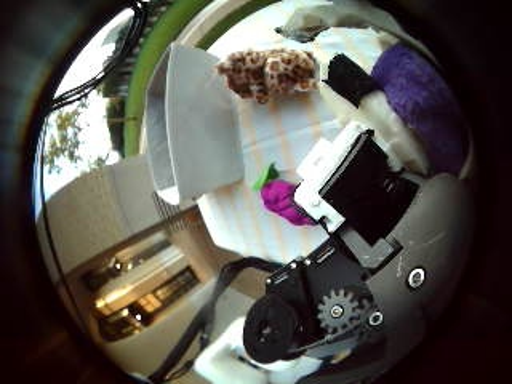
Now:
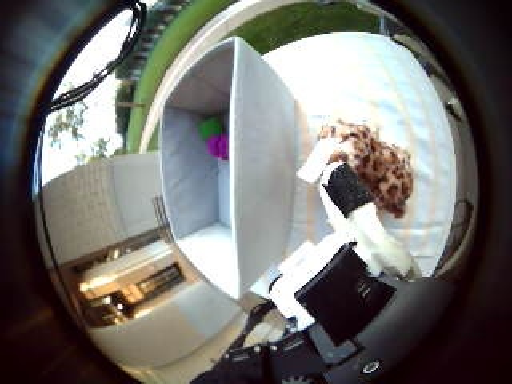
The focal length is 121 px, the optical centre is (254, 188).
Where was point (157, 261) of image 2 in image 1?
[170, 266]
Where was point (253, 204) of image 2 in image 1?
[181, 109]
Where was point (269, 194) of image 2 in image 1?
[198, 109]
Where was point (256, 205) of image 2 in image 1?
[185, 111]
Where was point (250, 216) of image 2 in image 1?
[179, 115]
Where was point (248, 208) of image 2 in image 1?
[177, 110]
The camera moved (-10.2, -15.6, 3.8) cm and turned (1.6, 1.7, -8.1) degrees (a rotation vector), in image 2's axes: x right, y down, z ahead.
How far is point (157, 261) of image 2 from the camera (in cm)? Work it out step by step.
Match in image 1: (170, 266)
Lens distortion: too large to triangulate
Estimated depth ≈ 396.0 cm
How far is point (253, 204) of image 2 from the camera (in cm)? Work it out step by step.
Match in image 1: (181, 109)
Lens distortion: too large to triangulate
Estimated depth ≈ 11.9 cm
